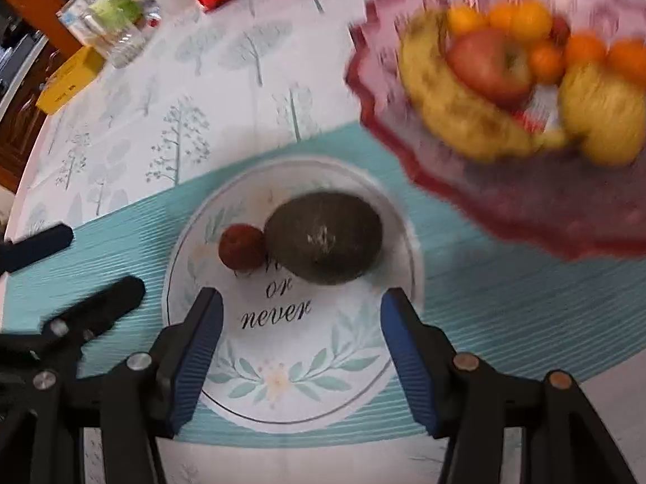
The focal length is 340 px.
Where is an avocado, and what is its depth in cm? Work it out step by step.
Pixel: (326, 237)
Opposite edges: (323, 189), (323, 285)
Span in the image = 285 - 189 = 96 px
Real span: about 5.3 cm
Distance = focal length * real span / span in the image = 340 * 5.3 / 96 = 18.8 cm
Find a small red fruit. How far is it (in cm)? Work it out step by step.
Pixel: (242, 245)
Opposite edges: (240, 223), (244, 273)
Span in the image = sqrt((244 - 240)^2 + (273 - 223)^2) = 50 px
Real span: about 3.5 cm
Distance = focal length * real span / span in the image = 340 * 3.5 / 50 = 23.8 cm
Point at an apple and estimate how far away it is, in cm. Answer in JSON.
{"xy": [491, 66], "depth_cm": 17.7}
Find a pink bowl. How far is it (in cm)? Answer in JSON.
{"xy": [513, 206], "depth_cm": 14.4}
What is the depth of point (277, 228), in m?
0.204
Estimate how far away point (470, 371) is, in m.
0.071
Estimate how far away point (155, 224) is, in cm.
30.3
